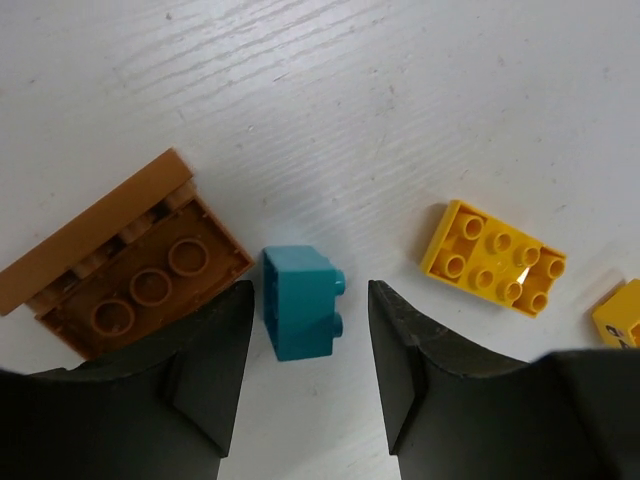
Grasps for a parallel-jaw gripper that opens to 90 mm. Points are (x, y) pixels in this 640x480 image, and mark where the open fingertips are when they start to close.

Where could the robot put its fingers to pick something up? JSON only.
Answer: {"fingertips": [[451, 310], [506, 199]]}

